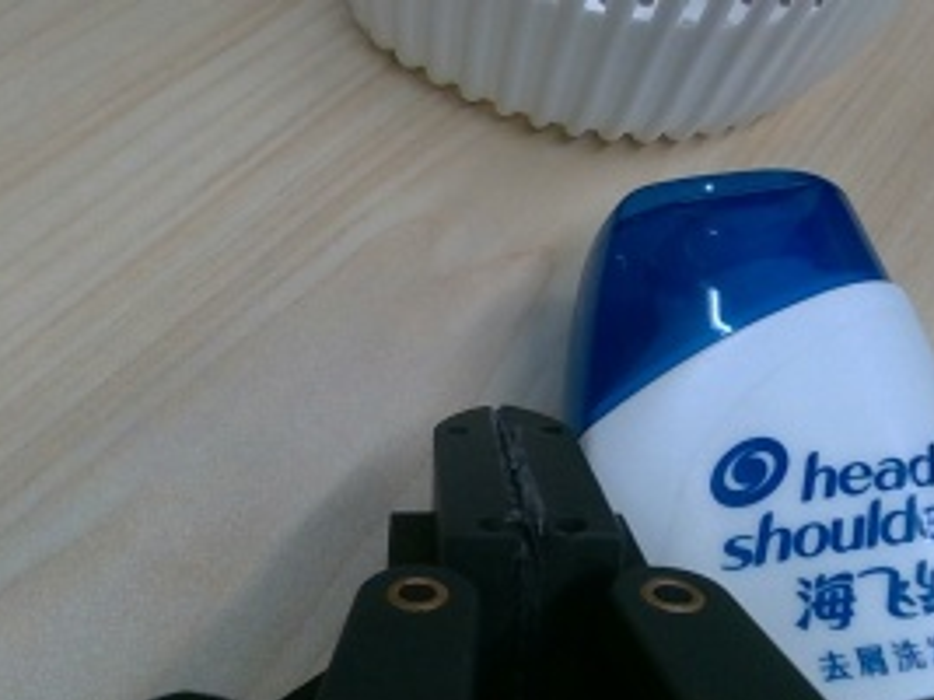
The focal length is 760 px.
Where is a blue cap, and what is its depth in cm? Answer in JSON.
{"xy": [722, 264], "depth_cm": 10.4}
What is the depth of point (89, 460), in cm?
12.0
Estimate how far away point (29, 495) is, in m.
0.117
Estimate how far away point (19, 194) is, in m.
0.139
